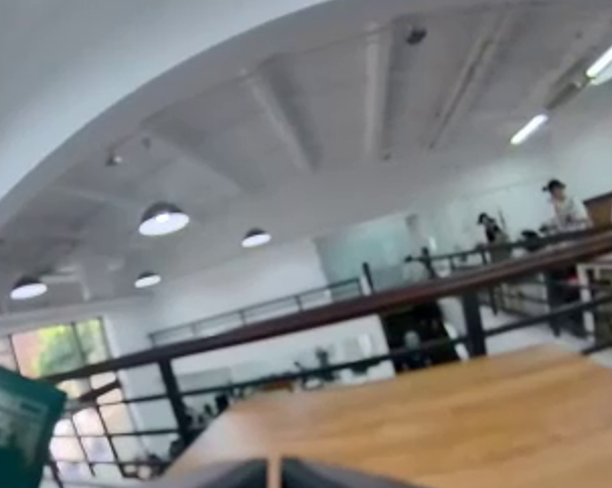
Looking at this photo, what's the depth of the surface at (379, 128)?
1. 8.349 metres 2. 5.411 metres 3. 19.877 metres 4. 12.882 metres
2
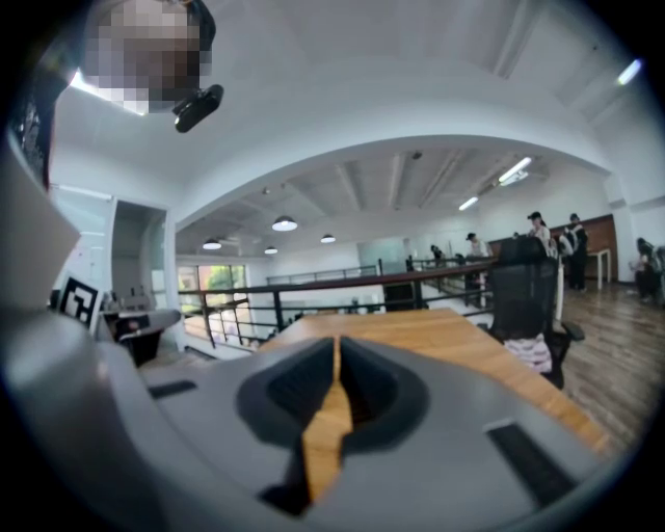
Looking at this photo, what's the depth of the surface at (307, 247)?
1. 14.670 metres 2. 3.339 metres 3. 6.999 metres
3
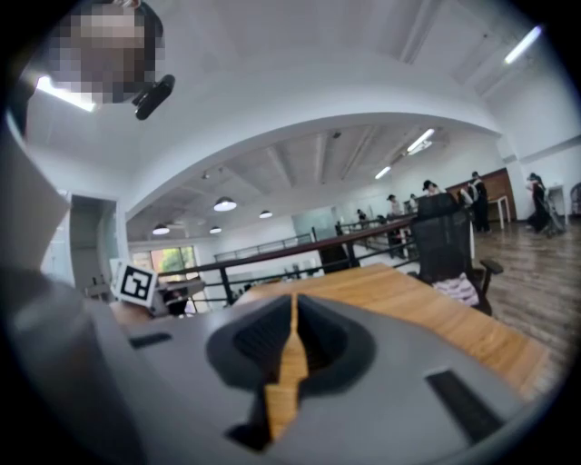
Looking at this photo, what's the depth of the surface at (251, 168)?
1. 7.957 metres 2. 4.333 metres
2
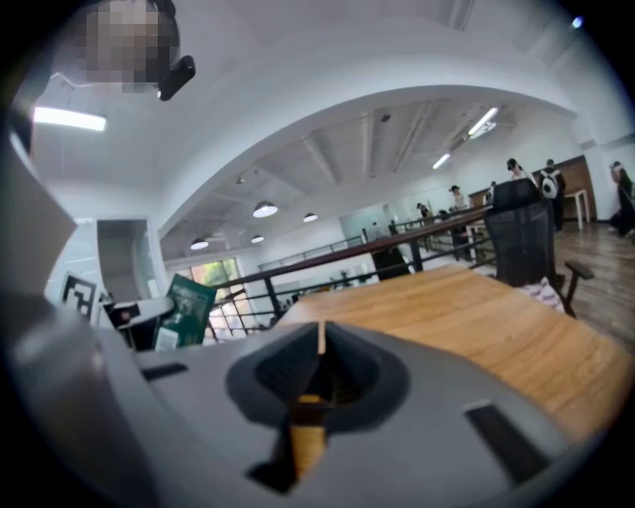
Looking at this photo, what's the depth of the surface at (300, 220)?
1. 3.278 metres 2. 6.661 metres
2
